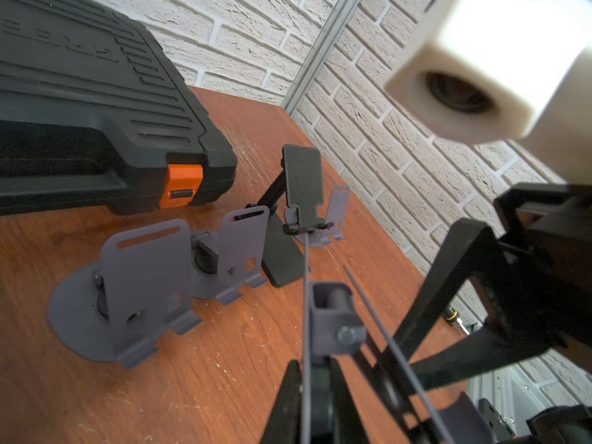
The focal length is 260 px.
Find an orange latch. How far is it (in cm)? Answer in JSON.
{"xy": [185, 174], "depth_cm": 26.0}
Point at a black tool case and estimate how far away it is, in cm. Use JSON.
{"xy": [77, 114], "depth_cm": 21.0}
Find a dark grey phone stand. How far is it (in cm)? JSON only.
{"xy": [149, 303], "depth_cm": 18.2}
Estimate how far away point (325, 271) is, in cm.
39.8
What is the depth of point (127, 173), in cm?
22.6
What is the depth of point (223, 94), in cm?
55.7
